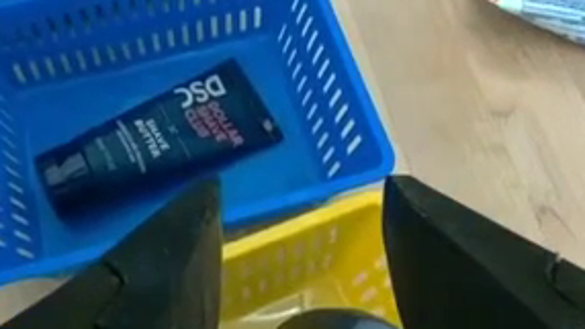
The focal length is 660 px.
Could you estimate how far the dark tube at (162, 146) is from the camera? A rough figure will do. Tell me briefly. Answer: In camera coordinates, the dark tube at (162, 146) has a depth of 27cm.
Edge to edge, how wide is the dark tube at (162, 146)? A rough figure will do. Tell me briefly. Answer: Measured across, the dark tube at (162, 146) comes to 4cm.
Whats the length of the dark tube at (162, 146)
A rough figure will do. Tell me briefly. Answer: The physical length of the dark tube at (162, 146) comes to roughly 10cm.
